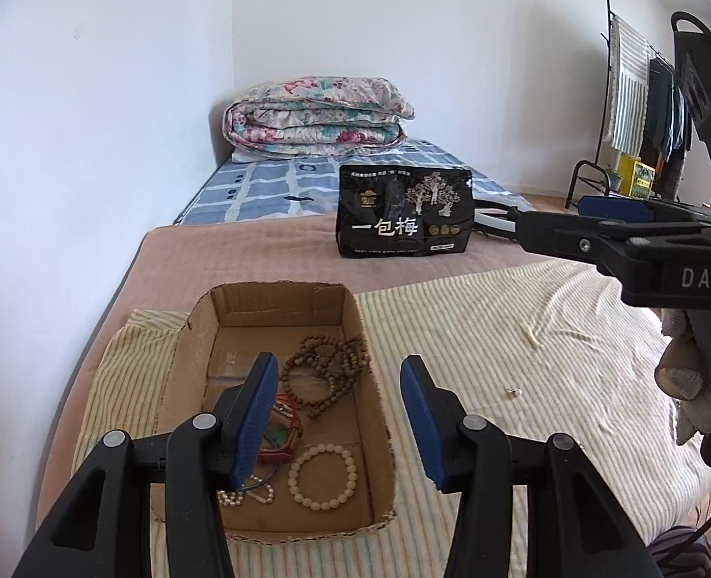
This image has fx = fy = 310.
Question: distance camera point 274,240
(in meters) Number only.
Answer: 0.555

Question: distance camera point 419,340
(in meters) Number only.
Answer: 0.369

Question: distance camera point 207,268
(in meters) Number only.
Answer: 0.474

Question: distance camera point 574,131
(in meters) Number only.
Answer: 1.658

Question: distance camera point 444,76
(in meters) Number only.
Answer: 1.401

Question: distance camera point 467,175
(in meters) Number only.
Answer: 0.493

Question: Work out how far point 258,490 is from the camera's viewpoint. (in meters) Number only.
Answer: 0.210

